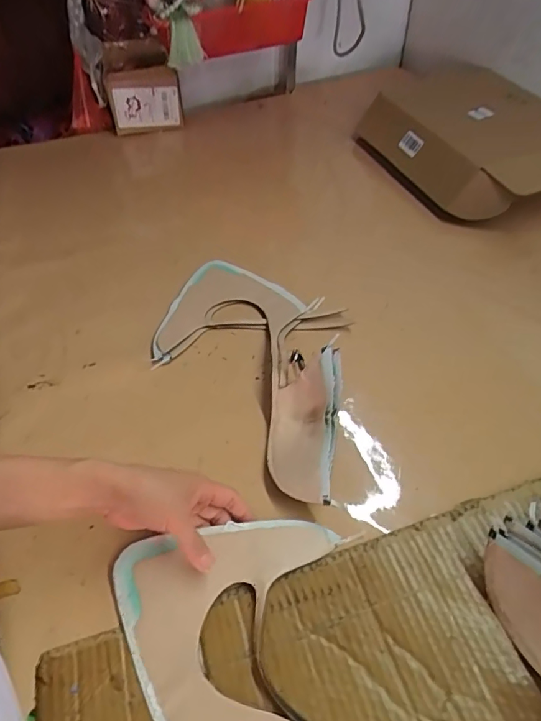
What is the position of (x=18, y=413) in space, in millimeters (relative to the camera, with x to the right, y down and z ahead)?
(-303, 64, 564)

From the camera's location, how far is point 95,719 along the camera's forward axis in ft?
1.199

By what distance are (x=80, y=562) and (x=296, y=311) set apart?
0.394m

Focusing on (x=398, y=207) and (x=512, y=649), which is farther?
(x=398, y=207)

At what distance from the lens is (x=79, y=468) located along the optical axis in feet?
1.260

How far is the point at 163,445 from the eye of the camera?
1.798 ft

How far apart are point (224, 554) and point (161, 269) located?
0.427 metres

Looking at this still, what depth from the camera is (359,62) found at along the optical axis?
1107mm

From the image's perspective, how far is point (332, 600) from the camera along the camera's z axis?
1.376 feet

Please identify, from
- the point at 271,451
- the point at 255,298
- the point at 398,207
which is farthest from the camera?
the point at 398,207

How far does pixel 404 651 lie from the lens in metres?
0.393

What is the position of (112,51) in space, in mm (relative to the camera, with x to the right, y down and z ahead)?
(-326, -638, 968)

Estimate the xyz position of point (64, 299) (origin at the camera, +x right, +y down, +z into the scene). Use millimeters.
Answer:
(-296, -87, 676)

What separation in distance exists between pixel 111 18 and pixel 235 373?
80.2cm

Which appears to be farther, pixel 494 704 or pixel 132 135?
pixel 132 135

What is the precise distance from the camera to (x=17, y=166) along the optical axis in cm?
96.2

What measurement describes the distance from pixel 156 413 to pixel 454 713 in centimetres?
40.5

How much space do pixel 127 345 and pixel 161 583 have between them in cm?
30.2

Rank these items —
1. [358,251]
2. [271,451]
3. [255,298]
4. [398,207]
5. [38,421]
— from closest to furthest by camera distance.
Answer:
[271,451] < [38,421] < [255,298] < [398,207] < [358,251]

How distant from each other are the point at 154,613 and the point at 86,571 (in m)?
0.080

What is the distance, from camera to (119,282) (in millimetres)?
693

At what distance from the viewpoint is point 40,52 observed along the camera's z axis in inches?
40.81
